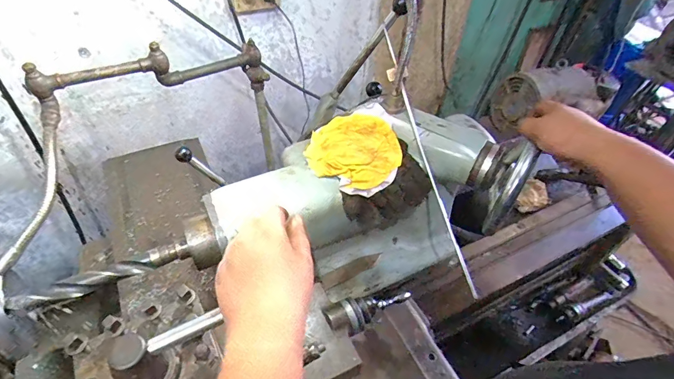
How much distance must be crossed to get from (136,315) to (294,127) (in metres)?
0.82

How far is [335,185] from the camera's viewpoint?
559mm

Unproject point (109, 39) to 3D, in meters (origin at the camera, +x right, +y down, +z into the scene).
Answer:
(-0.530, -0.350, 0.868)

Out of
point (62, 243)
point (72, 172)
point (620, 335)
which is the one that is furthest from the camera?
point (620, 335)

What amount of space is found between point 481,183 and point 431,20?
0.77 meters

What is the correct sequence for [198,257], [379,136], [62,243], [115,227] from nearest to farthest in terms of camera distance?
[198,257] < [379,136] < [115,227] < [62,243]

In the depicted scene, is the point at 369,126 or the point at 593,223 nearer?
the point at 369,126

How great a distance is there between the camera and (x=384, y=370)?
61.5 centimetres

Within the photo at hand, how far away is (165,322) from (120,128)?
0.79 m

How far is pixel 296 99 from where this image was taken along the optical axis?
1.20 m

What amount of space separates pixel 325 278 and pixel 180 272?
0.26m

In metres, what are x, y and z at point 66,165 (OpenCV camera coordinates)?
(-0.746, -0.068, 1.028)

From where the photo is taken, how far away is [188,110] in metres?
1.09

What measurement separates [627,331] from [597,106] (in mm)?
934

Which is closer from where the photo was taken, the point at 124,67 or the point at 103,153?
the point at 124,67

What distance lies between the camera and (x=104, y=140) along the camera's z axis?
1.04 m

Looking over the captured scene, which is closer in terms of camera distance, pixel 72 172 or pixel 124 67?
pixel 124 67

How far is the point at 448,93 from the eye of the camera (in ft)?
5.04

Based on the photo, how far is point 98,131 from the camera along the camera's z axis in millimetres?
1018

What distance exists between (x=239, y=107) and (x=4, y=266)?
0.79 m

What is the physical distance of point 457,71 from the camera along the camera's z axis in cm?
141.9

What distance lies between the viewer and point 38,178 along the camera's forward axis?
1.00 m

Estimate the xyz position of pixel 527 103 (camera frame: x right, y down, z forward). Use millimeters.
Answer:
(763, -343, 1487)
